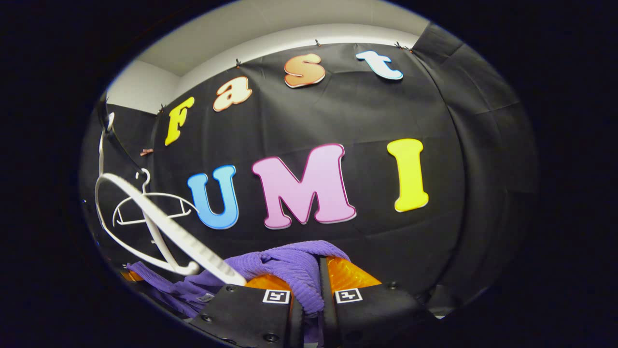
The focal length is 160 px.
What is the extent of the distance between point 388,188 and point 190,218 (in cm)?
89.5

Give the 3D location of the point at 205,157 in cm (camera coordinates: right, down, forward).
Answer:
(-47.6, -10.7, 57.8)

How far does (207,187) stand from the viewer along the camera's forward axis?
1.858ft

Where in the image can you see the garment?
(289,263)

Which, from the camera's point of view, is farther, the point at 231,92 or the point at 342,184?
the point at 231,92

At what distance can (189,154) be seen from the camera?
59.4 centimetres

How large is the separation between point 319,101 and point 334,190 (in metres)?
0.38

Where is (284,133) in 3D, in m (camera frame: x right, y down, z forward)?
(-0.094, -0.186, 0.534)

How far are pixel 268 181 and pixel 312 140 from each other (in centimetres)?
22.2

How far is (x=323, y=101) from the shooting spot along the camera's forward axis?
525 mm

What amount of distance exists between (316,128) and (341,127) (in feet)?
0.28

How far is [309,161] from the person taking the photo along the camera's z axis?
495 mm

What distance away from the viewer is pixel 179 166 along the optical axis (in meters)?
0.60

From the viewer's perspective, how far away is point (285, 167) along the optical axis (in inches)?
20.20

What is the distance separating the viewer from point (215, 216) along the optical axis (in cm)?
55.4

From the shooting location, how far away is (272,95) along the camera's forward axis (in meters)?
0.56

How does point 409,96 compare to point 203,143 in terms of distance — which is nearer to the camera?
point 409,96
